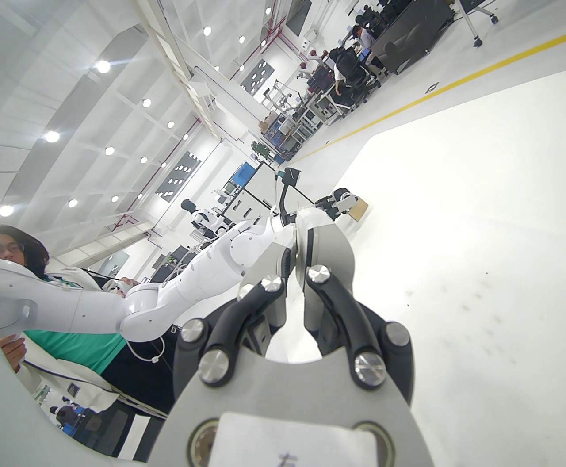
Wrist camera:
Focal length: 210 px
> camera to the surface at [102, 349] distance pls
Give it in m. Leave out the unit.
0.68
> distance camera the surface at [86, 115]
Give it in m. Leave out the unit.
3.16
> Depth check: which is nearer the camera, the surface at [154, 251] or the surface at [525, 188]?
surface at [525, 188]
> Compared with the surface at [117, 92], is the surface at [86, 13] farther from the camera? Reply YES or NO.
NO
